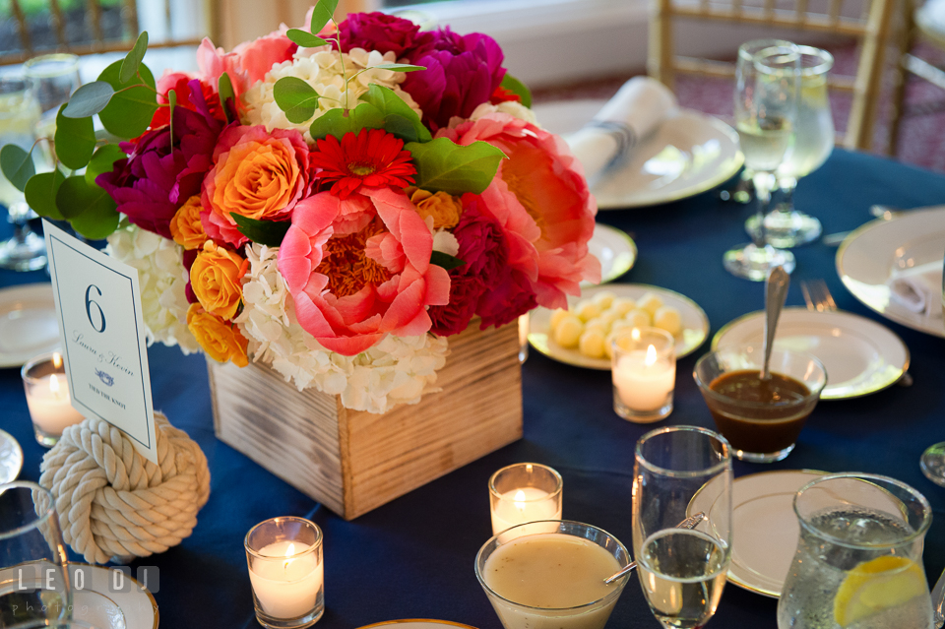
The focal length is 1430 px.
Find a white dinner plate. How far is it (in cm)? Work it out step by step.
Location: (657, 157)
Opposite edges: (538, 119), (739, 166)
Apparent span = √((739 - 538)² + (166 - 119)²) = 206 px
Physical span ≈ 22.3 cm
Distance = focal length × physical span / apparent span = 1430 × 22.3 / 206 = 154.8 cm
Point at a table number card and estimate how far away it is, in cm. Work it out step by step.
Location: (102, 337)
Opposite edges: (49, 222), (148, 459)
Apparent span = √((148 - 49)² + (459 - 222)²) = 257 px
Physical span ≈ 18.2 cm
Distance = focal length × physical span / apparent span = 1430 × 18.2 / 257 = 101.3 cm
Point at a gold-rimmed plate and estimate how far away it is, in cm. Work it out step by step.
Location: (832, 345)
Opposite edges: (725, 325), (907, 366)
Apparent span = √((907 - 725)² + (366 - 325)²) = 187 px
Physical span ≈ 15.9 cm
Distance = focal length × physical span / apparent span = 1430 × 15.9 / 187 = 121.6 cm
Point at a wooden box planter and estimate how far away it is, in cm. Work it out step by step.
Location: (375, 440)
Opposite edges: (221, 440), (520, 405)
Apparent span = √((520 - 221)² + (440 - 405)²) = 301 px
Physical span ≈ 22.8 cm
Distance = focal length × physical span / apparent span = 1430 × 22.8 / 301 = 108.3 cm
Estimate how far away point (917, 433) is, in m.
1.127
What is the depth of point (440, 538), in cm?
104.5
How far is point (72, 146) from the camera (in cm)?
104.6
